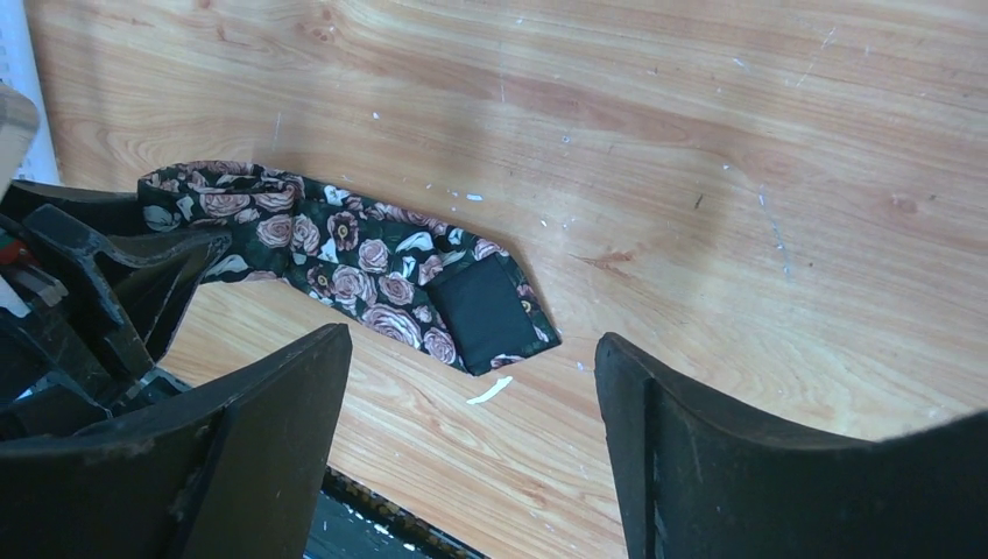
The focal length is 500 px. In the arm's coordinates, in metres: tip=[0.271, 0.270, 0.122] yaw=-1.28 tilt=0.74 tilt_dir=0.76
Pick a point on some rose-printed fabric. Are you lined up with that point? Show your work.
Rose-printed fabric: at (365, 253)
Where the gripper would land, going straight down: (562, 267)
Offset right in the image ≈ -0.108 m
Offset up in the image ≈ 0.002 m
Image right, in the arm's axes = (cos(yaw), sin(yaw)) = (cos(-1.28), sin(-1.28)) = (0.287, -0.958)
Image up, in the arm's axes = (-sin(yaw), cos(yaw)) = (0.958, 0.287)
Move = offset right × image right + offset up × image up = -0.108 × (0.287, -0.958) + 0.002 × (0.958, 0.287) = (-0.029, 0.104) m
New position = tip + move = (0.271, 0.270) + (-0.029, 0.104) = (0.242, 0.374) m
Distance to move = √((-0.029)² + 0.104²) = 0.108 m
Lined up (within 0.02 m)? 0.108 ≥ 0.02, so no
